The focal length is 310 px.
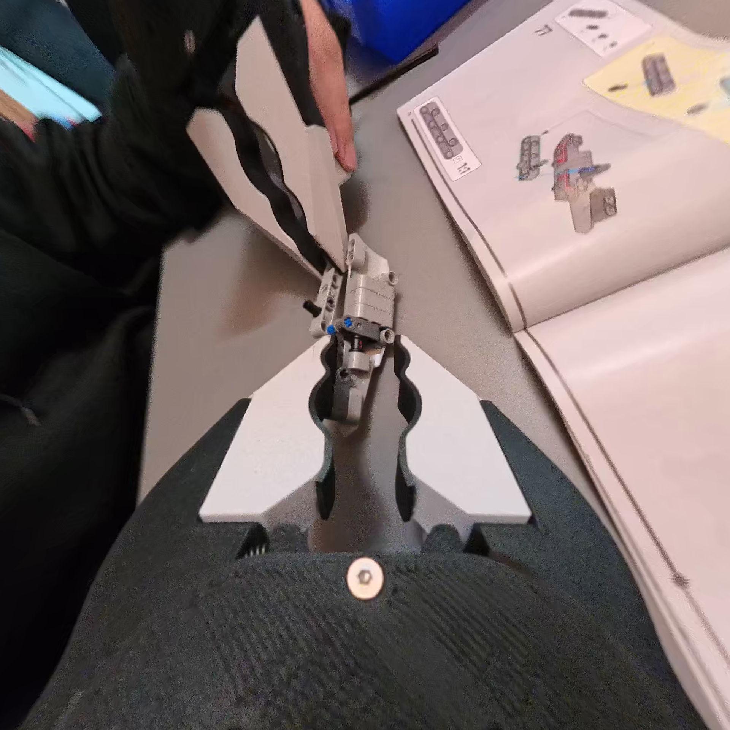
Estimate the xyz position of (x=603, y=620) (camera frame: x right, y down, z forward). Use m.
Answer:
(0.038, 0.040, 0.049)

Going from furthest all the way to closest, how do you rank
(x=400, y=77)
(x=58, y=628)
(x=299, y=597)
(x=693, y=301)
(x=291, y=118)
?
(x=400, y=77)
(x=58, y=628)
(x=291, y=118)
(x=693, y=301)
(x=299, y=597)

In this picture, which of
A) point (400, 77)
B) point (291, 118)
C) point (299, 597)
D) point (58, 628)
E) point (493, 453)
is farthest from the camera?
point (400, 77)

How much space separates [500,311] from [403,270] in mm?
60

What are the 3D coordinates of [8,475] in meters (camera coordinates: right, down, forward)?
(-0.218, 0.067, 0.187)

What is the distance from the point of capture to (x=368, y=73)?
257mm

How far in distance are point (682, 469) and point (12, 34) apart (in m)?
1.78

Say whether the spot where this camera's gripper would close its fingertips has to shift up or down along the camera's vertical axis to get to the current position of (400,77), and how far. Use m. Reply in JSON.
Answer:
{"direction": "up", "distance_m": 0.208}

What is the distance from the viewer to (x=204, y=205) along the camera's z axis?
0.29 meters

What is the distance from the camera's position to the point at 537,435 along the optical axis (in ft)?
0.40

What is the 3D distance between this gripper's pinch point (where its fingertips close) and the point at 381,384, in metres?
0.03

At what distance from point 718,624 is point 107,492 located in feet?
1.02

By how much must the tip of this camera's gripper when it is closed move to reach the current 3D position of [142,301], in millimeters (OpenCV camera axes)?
(-263, -60, 209)

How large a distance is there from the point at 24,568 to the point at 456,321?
0.28m

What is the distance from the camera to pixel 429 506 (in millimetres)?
69

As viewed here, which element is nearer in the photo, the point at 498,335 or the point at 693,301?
the point at 693,301

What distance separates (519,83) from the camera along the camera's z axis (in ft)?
0.59

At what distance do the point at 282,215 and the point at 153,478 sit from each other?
0.20 meters

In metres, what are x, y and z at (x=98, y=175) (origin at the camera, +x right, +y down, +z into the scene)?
(-0.242, -0.172, 0.278)

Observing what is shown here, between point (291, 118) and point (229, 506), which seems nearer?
point (229, 506)

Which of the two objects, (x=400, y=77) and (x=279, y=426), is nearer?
(x=279, y=426)

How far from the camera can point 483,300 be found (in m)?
0.15

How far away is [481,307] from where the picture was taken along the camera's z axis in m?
0.15

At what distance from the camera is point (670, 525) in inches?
3.68

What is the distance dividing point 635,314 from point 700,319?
1.6 centimetres

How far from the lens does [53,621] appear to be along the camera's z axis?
189 mm

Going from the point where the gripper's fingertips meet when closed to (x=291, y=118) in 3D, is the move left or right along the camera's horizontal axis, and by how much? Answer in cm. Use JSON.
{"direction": "left", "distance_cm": 3.2}
